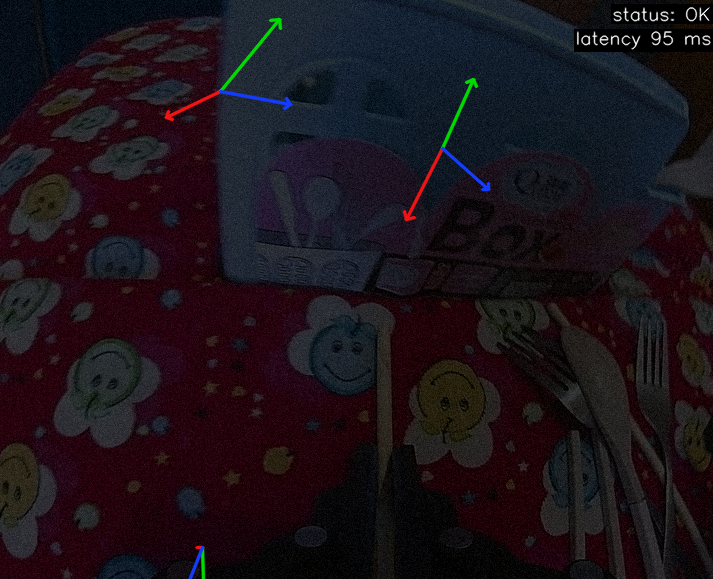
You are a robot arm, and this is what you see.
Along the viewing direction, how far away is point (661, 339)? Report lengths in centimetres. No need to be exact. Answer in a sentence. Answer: It's roughly 17 centimetres from the lens.
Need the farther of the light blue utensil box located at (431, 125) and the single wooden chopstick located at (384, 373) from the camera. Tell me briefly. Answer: Looks like the single wooden chopstick.
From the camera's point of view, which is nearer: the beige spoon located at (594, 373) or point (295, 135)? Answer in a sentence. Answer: Point (295, 135) is closer to the camera.
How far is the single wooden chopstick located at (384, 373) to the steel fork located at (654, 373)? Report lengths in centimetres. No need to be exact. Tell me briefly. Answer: approx 14 centimetres
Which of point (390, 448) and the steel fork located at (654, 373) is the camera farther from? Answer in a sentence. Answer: The steel fork located at (654, 373), it's more distant.
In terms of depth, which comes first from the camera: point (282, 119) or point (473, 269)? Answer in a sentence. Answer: That's point (282, 119).
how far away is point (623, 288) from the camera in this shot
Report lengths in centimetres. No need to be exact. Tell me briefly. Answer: About 22 centimetres from the camera.
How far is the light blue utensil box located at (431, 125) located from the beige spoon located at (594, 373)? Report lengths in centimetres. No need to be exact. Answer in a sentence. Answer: My estimate is 11 centimetres.
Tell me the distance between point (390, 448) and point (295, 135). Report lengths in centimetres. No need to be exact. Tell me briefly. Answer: Roughly 10 centimetres in a straight line.
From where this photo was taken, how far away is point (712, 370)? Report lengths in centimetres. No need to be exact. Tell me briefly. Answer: Roughly 17 centimetres from the viewpoint.
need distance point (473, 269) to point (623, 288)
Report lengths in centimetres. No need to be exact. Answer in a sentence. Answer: It's about 14 centimetres.
